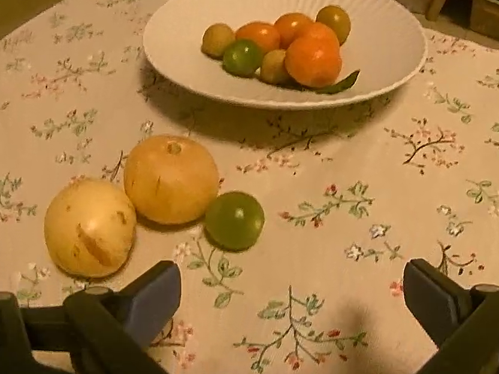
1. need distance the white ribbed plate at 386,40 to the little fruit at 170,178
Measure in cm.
21.0
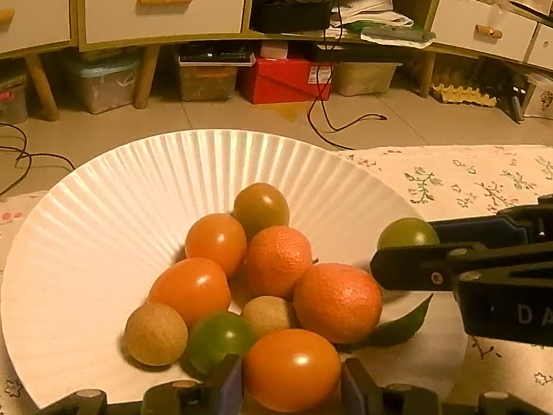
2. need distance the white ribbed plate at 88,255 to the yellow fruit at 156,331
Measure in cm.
6.6
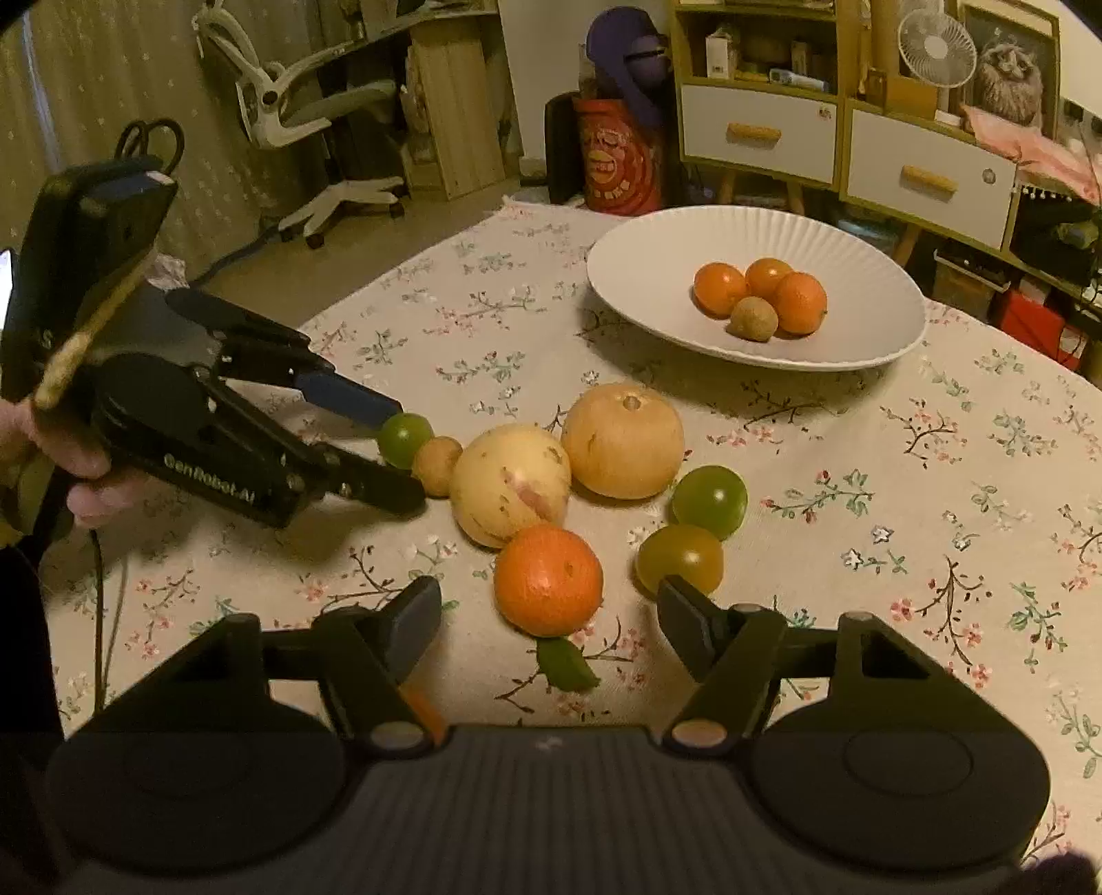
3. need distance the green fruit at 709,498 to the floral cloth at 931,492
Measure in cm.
11.7
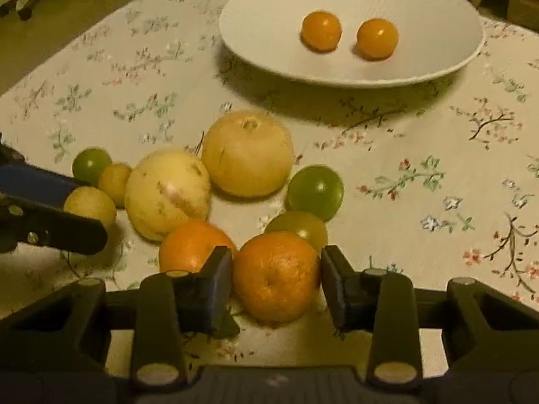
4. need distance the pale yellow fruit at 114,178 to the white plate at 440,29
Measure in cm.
27.3
